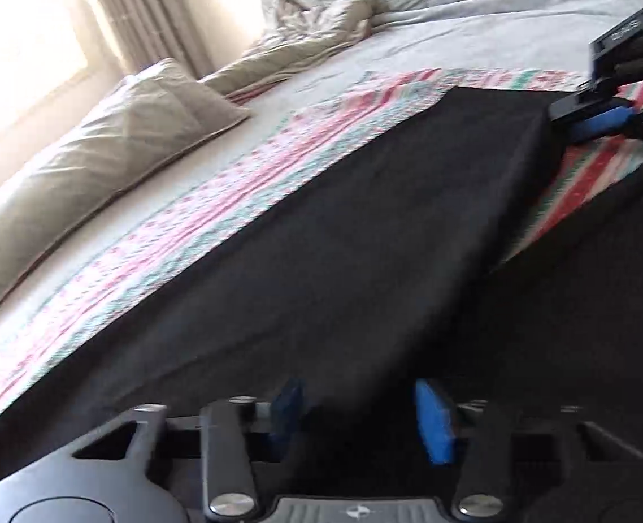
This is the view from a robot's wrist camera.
Input: Which object lies further away from the lens, the spot at 16,102 or the spot at 498,68? Return JSON.
Output: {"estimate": "spot at 16,102"}
Input: So how far away from us is the spot at 641,241 in this picture, in centimeters? Return JSON.
Output: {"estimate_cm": 15.1}
Input: How far from the spot at 16,102 is the spot at 578,221, in centimeters? Return JSON.
Output: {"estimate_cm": 245.4}
Input: Is the spot at 601,203 or is the spot at 105,112 the farther one from the camera? Return JSON.
Output: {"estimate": "spot at 105,112"}
Input: Which has the larger depth value, the spot at 578,221 or the spot at 335,27? Return JSON.
Output: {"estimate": "spot at 335,27"}
